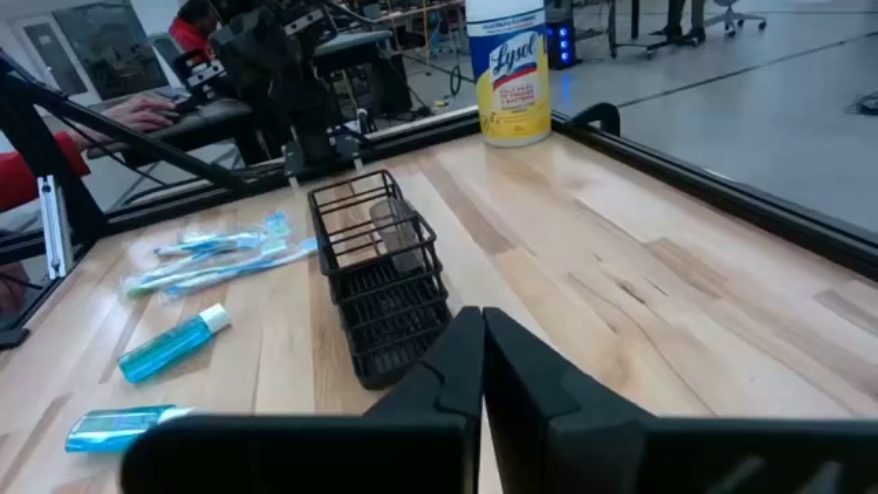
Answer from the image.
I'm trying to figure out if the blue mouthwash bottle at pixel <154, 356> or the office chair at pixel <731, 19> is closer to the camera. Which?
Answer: Of the blue mouthwash bottle at pixel <154, 356> and the office chair at pixel <731, 19>, the one in front from the camera's view is the blue mouthwash bottle.
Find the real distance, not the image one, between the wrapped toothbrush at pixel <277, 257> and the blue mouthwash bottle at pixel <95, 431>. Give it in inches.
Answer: The 3D distance between the wrapped toothbrush at pixel <277, 257> and the blue mouthwash bottle at pixel <95, 431> comes to 9.6in.
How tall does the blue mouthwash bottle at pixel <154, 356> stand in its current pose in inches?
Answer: In this pose, the height of the blue mouthwash bottle at pixel <154, 356> is 0.7in.
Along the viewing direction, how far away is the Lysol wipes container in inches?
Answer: The Lysol wipes container sits 23.7in from the camera.
